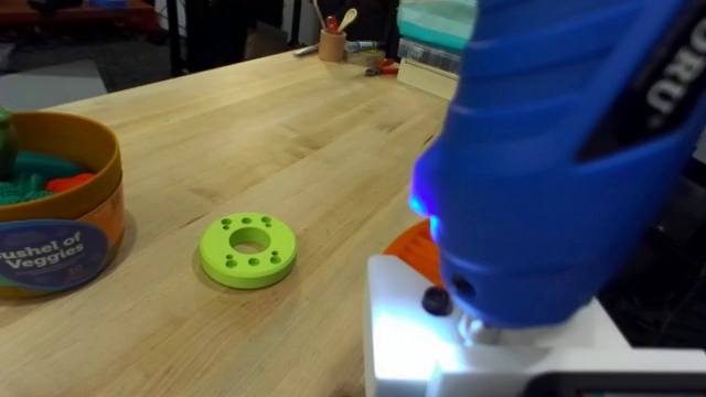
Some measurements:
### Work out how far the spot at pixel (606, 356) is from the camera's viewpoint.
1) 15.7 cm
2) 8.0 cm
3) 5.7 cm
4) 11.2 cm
2

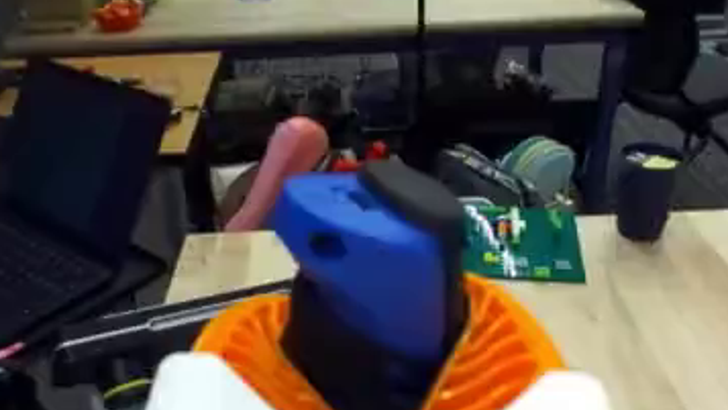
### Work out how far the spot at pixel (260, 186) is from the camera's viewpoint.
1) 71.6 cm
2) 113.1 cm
2

